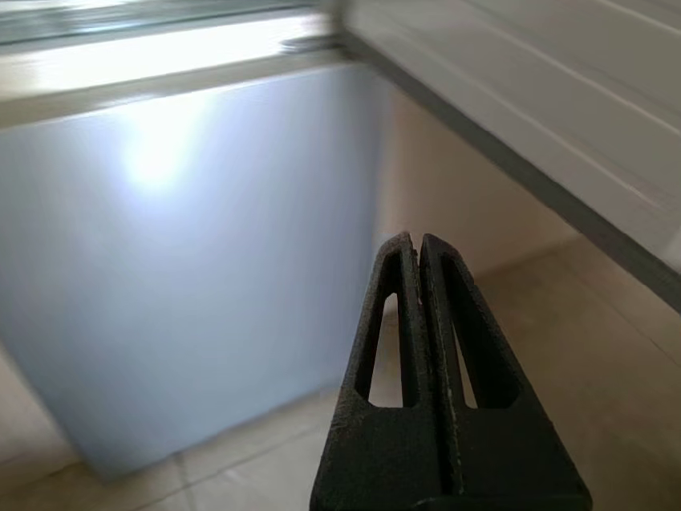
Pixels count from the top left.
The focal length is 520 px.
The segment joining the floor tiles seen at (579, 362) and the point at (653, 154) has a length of 1119 millimetres.
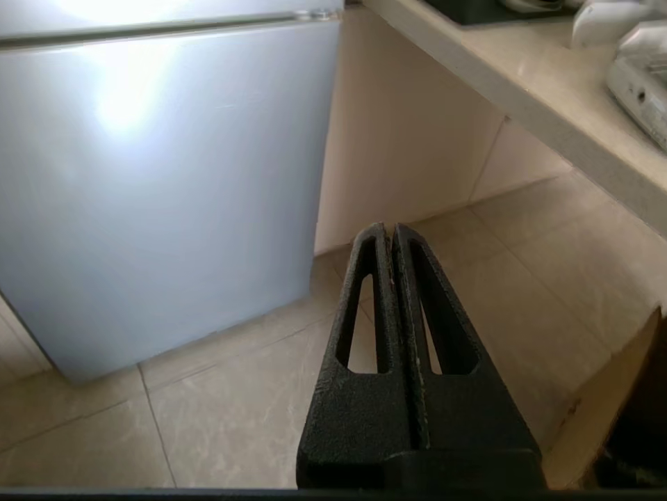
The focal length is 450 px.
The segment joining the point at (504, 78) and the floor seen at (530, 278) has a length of 1110 millimetres.
